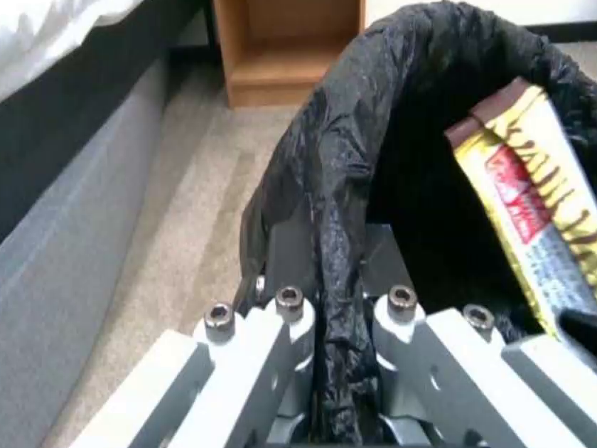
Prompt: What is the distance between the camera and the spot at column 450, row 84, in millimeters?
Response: Around 158 mm

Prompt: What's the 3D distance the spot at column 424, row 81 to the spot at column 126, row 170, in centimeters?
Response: Around 66.0 cm

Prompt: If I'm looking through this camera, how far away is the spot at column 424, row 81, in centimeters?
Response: Around 15.1 cm

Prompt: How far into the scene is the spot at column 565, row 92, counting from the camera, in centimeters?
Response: Around 16.9 cm

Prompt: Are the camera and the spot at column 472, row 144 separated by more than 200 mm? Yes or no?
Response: No

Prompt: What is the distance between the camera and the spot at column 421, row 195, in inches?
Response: Around 7.5 in

